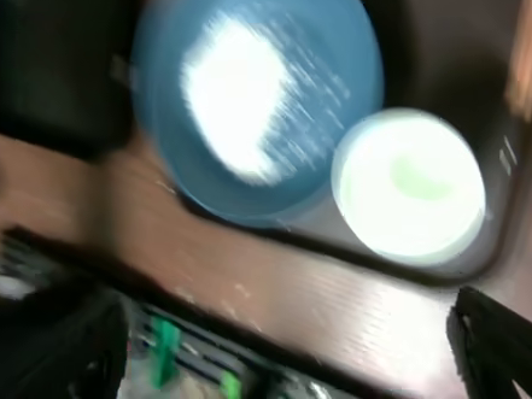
Q1. wrist view, how much up or down to line the jaws with the blue plate at (345, 37)? Give it in cm.
A1. up by 4.7

Q2. How far away from the viewer does the blue plate at (345, 37) sit? Give it in cm. Digits only.
A2. 28.5

Q3. Looking at the image, does the blue plate at (345, 37) sit to the right of the end effector? Return a boolean.
A3. True

